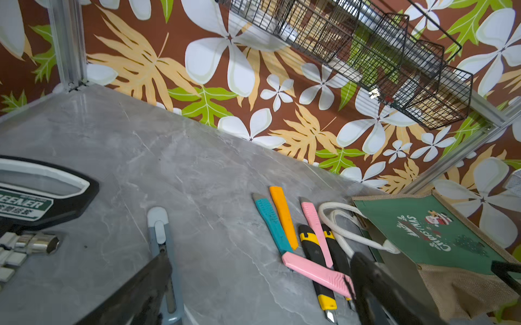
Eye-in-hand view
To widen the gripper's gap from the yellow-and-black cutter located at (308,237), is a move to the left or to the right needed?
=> left
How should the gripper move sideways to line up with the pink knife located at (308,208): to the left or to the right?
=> right
